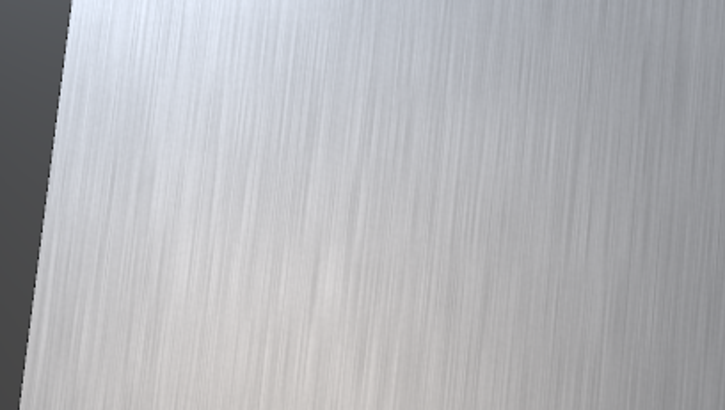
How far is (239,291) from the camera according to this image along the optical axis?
0.187 metres

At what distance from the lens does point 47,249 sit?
0.189m

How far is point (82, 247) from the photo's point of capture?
0.189 m

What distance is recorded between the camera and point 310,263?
187mm

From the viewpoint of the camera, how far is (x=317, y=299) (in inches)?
7.32

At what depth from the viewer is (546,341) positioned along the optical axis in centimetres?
18.3

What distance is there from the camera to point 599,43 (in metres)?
0.190
